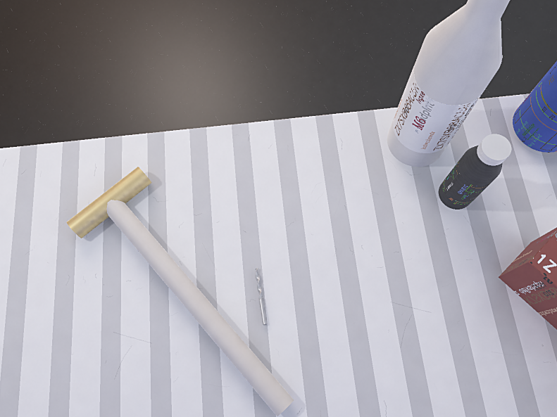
In this image, the depth of the bottle at x=474, y=171 is roughly fifty-two centimetres.
The camera's distance to the hammer at x=179, y=283 comes out to fifty-six centimetres.
Point x=526, y=221 has a depth from the camera of sixty centimetres.
From the look of it, point x=206, y=188 is sixty-three centimetres from the camera.
